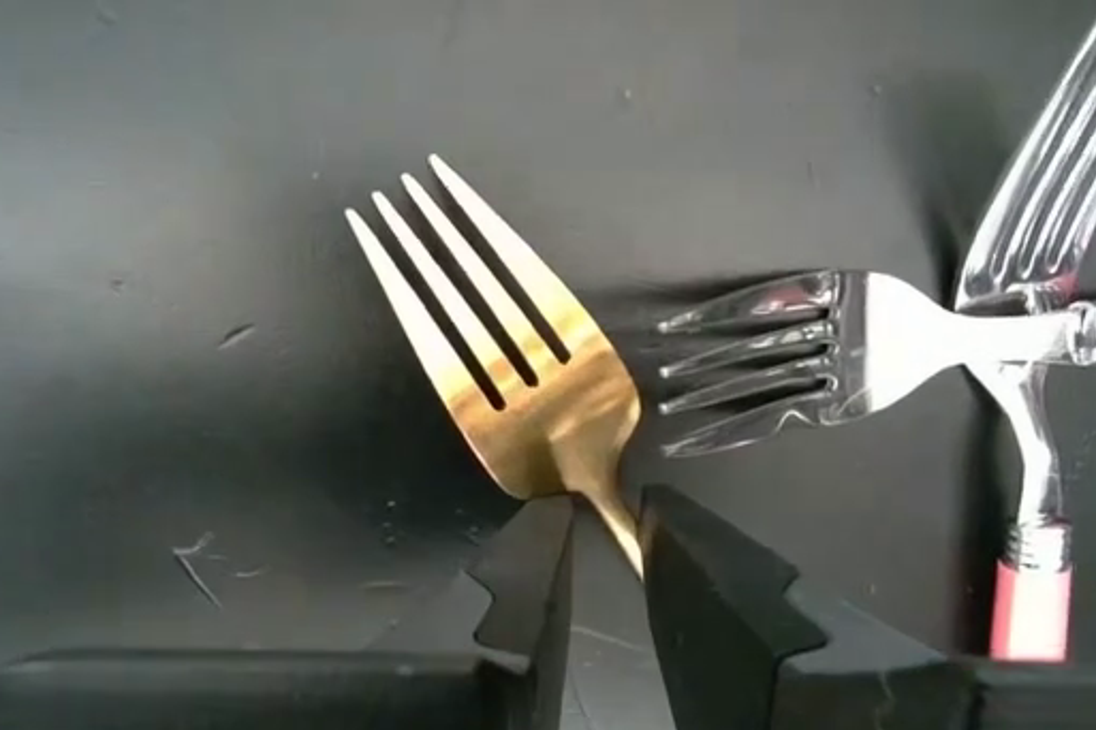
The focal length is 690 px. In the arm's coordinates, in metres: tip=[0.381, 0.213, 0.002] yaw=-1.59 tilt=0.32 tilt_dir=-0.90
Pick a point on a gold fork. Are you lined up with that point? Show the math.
Gold fork: at (548, 436)
Spot straight below the gripper: (600, 510)
Error right in the picture ≈ -0.008 m
Error up in the picture ≈ 0.013 m
Picture right, in the arm's axes = (cos(yaw), sin(yaw)) = (cos(-1.59), sin(-1.59)) = (-0.019, -1.000)
Picture up, in the arm's axes = (-sin(yaw), cos(yaw)) = (1.000, -0.019)
Move = error right × picture right + error up × picture up = -0.008 × (-0.019, -1.000) + 0.013 × (1.000, -0.019) = (0.013, 0.008) m
New position = tip + move = (0.381, 0.213) + (0.013, 0.008) = (0.394, 0.221) m
Distance to move = √(0.013² + 0.008²) = 0.015 m
Lined up (within 0.02 m)? 0.015 < 0.02, so yes
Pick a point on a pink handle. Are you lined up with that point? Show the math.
Pink handle: at (1032, 590)
Spot straight below the gripper: (600, 510)
Error right in the picture ≈ 0.084 m
Error up in the picture ≈ -0.021 m
Picture right, in the arm's axes = (cos(yaw), sin(yaw)) = (cos(-1.59), sin(-1.59)) = (-0.019, -1.000)
Picture up, in the arm's axes = (-sin(yaw), cos(yaw)) = (1.000, -0.019)
Move = error right × picture right + error up × picture up = 0.084 × (-0.019, -1.000) + (-0.021) × (1.000, -0.019) = (-0.023, -0.084) m
New position = tip + move = (0.381, 0.213) + (-0.023, -0.084) = (0.358, 0.129) m
Distance to move = √((-0.023)² + (-0.084)²) = 0.087 m
Lined up (within 0.02 m)? 0.087 ≥ 0.02, so no
